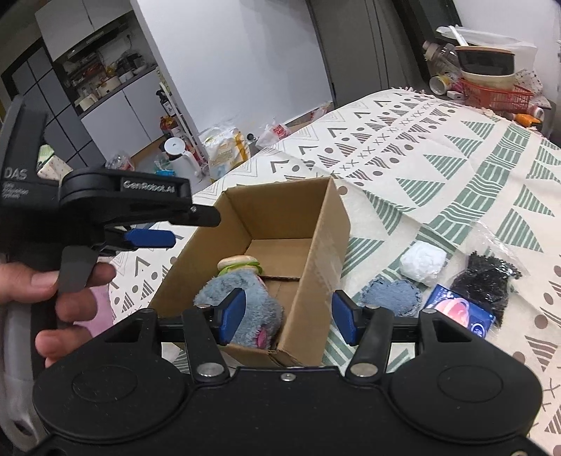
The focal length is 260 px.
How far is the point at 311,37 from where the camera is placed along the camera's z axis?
4.295ft

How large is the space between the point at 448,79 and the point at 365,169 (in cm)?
53.6

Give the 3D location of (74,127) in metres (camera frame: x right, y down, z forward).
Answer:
(-2.324, -1.130, 1.971)

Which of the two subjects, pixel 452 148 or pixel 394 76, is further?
pixel 394 76

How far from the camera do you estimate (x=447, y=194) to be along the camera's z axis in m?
0.33

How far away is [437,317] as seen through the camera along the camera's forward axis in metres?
0.08

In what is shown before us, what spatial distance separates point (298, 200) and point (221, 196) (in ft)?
0.35

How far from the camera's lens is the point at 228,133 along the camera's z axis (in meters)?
1.23

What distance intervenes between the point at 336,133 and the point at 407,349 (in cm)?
45.9

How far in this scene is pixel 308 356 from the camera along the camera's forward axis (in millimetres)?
192

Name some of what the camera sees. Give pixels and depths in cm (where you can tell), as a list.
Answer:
- clear bag [487, 281]
- burger plush [238, 264]: 29.6 cm
- blue packet [459, 314]: 19.4 cm
- orange basket [494, 96]
- white soft ball [423, 263]: 24.4 cm
- fluffy blue-grey plush [245, 309]

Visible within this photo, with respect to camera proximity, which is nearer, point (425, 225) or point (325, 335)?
point (325, 335)

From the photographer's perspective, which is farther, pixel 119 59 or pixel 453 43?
pixel 119 59

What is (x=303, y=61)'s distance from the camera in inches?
54.30

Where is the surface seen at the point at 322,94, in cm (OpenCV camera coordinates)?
(22.8, -91.0, 157.4)

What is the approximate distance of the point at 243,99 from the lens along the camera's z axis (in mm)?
1330

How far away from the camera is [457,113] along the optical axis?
455 mm

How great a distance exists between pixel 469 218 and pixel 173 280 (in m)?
0.37
